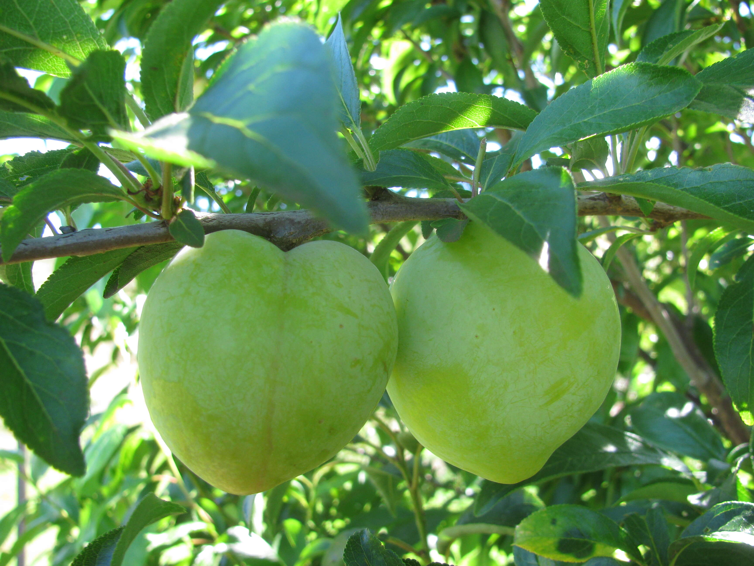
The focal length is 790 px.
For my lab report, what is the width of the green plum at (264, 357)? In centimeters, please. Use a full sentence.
The physical width of the green plum at (264, 357) comes out to 5.2 centimeters.

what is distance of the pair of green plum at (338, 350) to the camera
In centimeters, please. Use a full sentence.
Measured from the camera, the pair of green plum at (338, 350) is 15.1 centimeters away.

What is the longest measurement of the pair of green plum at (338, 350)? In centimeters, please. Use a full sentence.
The physical length of the pair of green plum at (338, 350) comes to roughly 9.7 centimeters.

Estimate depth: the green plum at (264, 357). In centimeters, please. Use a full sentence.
The estimated depth of the green plum at (264, 357) from the camera is 14.6 centimeters.

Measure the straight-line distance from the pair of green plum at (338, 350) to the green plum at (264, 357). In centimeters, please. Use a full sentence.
The segment joining the pair of green plum at (338, 350) and the green plum at (264, 357) has a length of 1.4 centimeters.

